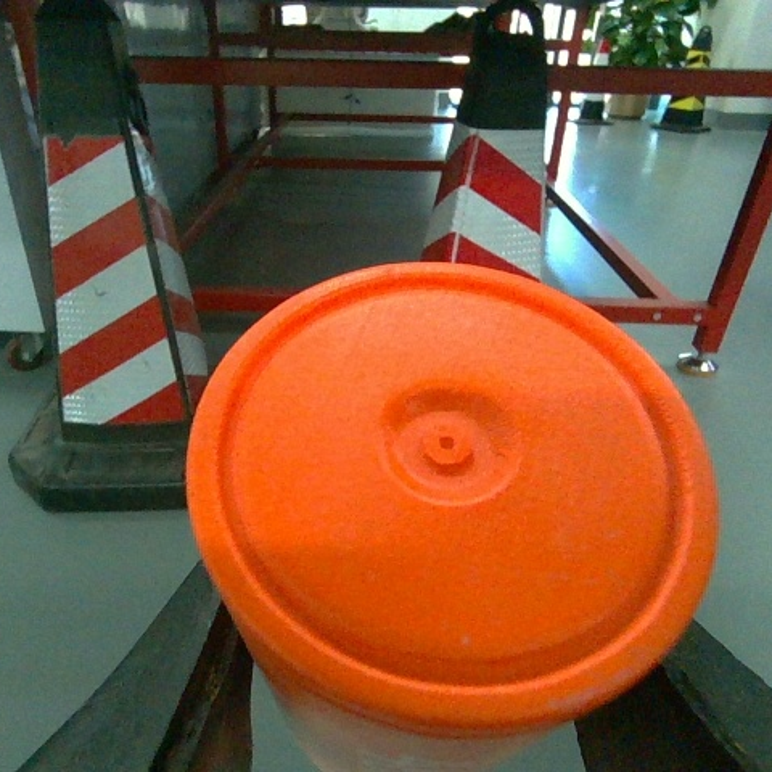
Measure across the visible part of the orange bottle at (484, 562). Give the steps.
Real size: about 4.8 cm
Edge pixels: (339, 276), (566, 721)
Size in the image = sqrt((566 - 339)^2 + (721 - 276)^2) = 500 px
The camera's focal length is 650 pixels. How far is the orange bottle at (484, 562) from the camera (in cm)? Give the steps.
Distance = focal length * real size / size in the image = 650 * 4.8 / 500 = 6.2 cm
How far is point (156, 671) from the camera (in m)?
0.068
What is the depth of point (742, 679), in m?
0.067
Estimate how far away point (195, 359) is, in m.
1.011
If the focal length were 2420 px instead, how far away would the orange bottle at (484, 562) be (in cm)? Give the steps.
Distance = focal length * real size / size in the image = 2420 * 4.8 / 500 = 23.2 cm
